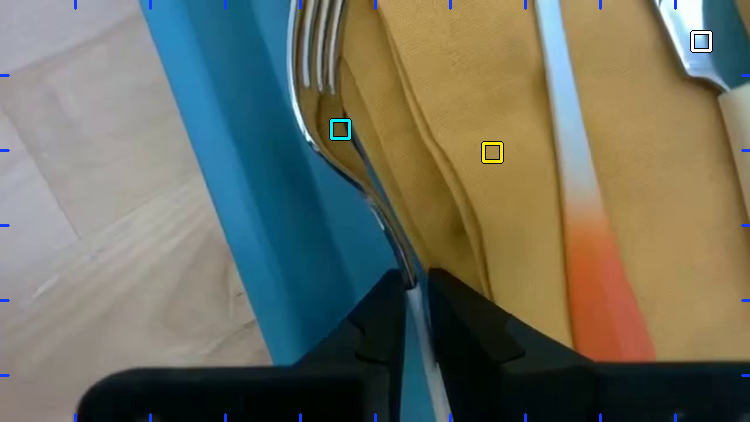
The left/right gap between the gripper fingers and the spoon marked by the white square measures eight centimetres to the right.
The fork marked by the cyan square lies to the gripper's left.
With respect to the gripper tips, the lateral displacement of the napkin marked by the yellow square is two centimetres to the right.
